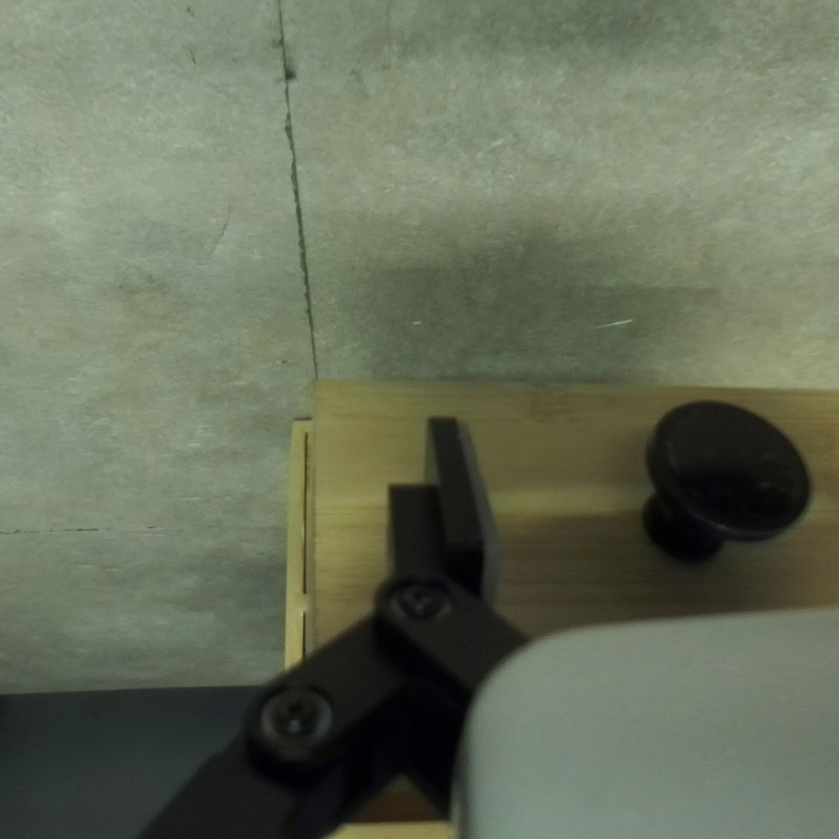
[request] What's the round black knob's width? In cm, please.
[reply] About 2.9 centimetres
[request] depth from camera for the round black knob
In cm, please.
[reply] About 16.0 centimetres
